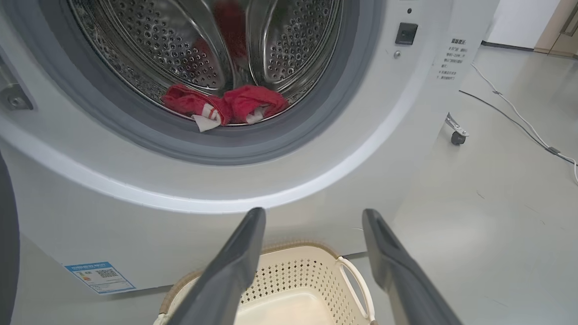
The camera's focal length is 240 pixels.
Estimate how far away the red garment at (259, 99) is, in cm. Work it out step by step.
Actual span ≈ 6.8 cm
Opposite edges: (232, 109), (278, 93)
Span in the image = √((278 − 232)² + (109 − 93)²) = 49 px
Depth = focal length × actual span ÷ span in the image = 240 × 6.8 ÷ 49 = 33.3 cm
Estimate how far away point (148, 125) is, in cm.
26.0
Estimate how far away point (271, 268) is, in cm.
41.1
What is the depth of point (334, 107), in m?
0.29
